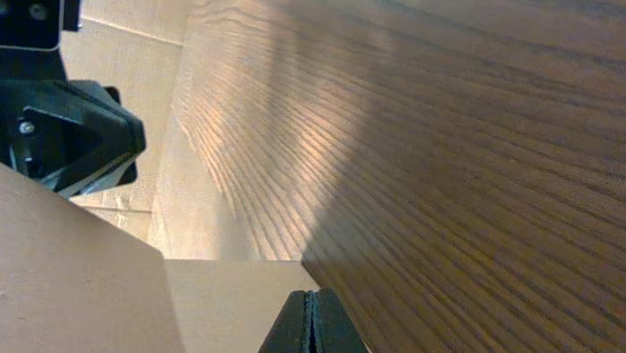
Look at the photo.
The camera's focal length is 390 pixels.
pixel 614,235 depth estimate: 0.117 m.
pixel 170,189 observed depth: 0.728 m.
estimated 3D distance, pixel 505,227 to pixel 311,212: 0.148 m.
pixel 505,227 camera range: 0.148 m.
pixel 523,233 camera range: 0.141 m.
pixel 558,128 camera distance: 0.134 m.
